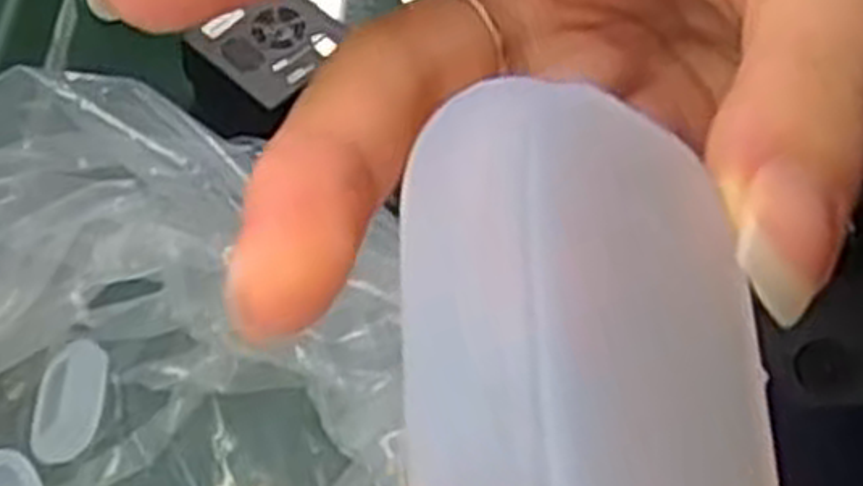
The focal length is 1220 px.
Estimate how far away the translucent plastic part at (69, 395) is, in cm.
58.4
